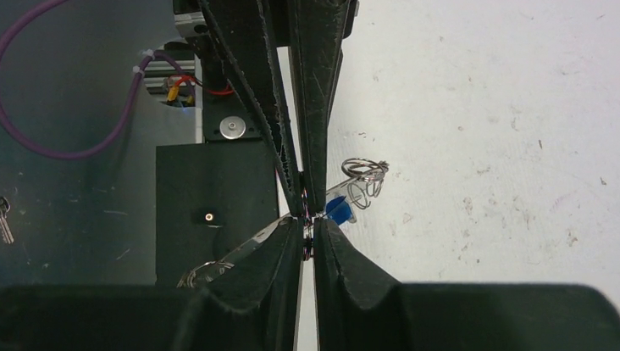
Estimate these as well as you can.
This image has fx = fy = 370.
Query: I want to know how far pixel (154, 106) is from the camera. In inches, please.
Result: Around 17.2 in.
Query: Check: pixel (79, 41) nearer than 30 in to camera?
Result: Yes.
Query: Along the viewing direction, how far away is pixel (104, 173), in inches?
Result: Around 16.1 in.
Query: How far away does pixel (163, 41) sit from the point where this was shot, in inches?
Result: Around 18.3 in.
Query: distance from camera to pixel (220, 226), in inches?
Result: Around 15.7 in.
